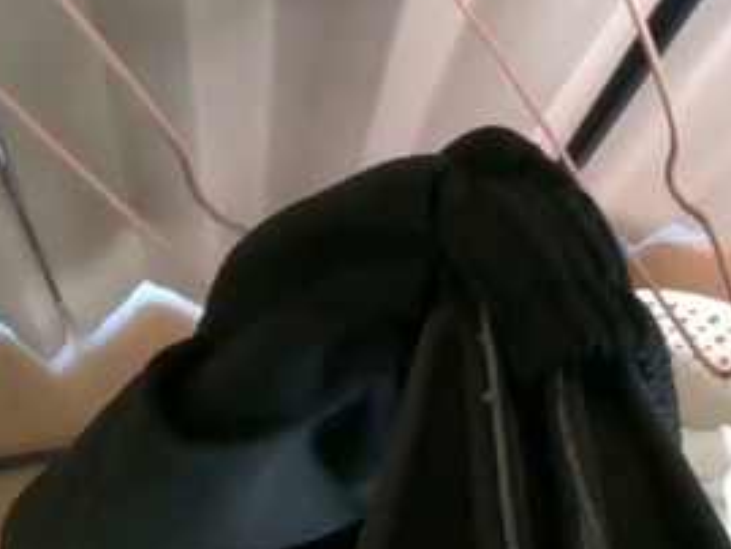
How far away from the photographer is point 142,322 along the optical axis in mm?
1532

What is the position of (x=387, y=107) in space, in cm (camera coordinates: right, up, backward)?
(2.8, 20.4, -111.9)

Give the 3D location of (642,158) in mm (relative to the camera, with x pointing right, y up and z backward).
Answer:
(434, 182, -1393)

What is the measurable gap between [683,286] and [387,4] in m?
1.026

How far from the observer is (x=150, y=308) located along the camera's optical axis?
1535 millimetres

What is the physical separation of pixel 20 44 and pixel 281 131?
351mm

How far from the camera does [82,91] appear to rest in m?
1.002

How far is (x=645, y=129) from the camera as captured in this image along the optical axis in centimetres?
129.5

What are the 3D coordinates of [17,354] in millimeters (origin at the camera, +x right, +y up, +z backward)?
(-554, -130, -1478)

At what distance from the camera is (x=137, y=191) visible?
1211mm

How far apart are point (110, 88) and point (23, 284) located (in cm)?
34.8

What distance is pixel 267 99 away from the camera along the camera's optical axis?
3.639ft

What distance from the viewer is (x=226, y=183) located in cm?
123.4

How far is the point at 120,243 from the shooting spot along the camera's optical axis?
132.4 centimetres

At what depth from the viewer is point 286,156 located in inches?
48.47
